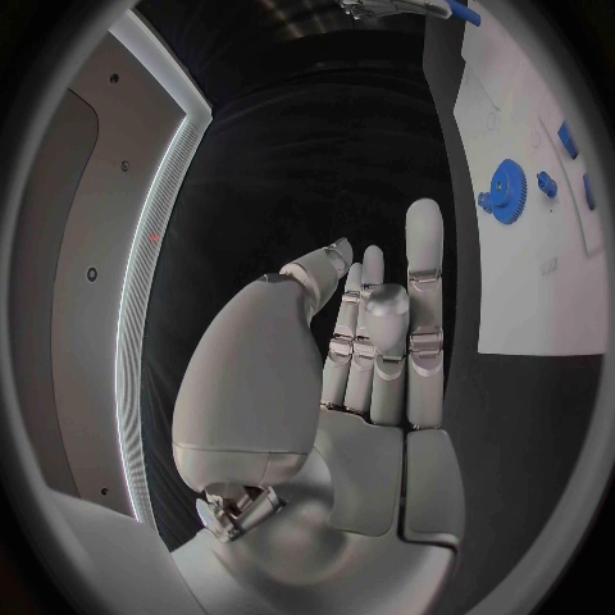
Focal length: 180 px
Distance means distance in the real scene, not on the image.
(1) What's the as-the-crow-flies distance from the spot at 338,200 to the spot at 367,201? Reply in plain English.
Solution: A string stretched from the spot at 338,200 to the spot at 367,201 would measure 108 millimetres.
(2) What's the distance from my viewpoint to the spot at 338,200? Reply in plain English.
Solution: From where the picture was taken, the spot at 338,200 is about 621 millimetres away.
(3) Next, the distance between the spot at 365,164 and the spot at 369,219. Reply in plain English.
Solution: From the spot at 365,164 to the spot at 369,219 it is 216 millimetres.
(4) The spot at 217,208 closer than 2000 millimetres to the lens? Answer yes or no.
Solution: Yes.
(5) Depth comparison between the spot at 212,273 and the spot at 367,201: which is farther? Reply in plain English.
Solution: In terms of distance to the camera, between the spot at 212,273 and the spot at 367,201 the larger belongs to the spot at 212,273.
